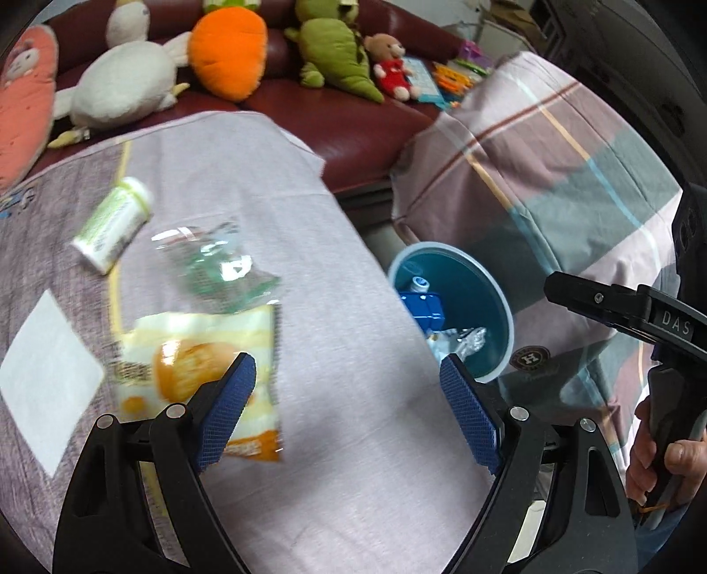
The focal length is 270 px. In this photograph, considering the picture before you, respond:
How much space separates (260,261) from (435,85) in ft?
4.36

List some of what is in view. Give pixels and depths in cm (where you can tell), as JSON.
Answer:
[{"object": "yellow snack wrapper", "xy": [199, 353], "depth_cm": 14.4}, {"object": "white bottle", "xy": [113, 223]}, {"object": "clear plastic bag", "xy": [217, 265]}, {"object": "cloth-covered bench", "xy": [354, 309], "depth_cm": 24.1}]

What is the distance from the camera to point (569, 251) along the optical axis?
31.5cm

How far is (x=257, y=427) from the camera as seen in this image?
0.494 ft

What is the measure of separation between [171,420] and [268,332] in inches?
4.08

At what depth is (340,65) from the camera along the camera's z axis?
1.950 feet

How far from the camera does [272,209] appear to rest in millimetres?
273

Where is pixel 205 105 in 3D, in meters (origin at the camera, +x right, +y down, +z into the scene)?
(-0.351, -0.455, 0.501)

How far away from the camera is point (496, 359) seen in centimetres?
35.3

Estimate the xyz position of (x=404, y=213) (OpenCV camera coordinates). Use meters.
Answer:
(0.116, -0.146, 0.512)

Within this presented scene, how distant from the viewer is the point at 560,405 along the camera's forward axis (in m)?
0.33

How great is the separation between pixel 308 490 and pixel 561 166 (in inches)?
22.11

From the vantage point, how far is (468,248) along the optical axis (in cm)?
46.6

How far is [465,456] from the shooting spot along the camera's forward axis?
0.19m

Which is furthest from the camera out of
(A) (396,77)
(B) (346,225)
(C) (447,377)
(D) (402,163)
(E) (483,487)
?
(A) (396,77)

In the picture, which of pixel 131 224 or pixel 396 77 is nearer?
pixel 131 224

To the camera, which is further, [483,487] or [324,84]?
[324,84]

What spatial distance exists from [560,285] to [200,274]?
0.768ft
